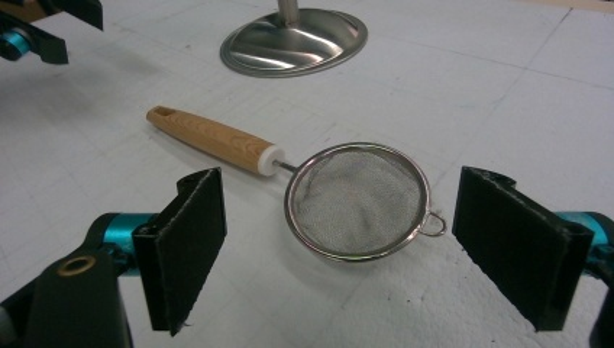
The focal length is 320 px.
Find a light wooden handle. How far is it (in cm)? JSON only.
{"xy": [225, 141], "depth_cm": 18.6}
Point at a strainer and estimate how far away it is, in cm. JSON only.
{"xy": [356, 200], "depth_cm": 16.8}
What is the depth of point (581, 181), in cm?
15.9
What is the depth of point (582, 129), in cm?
18.4
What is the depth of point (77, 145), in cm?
23.3
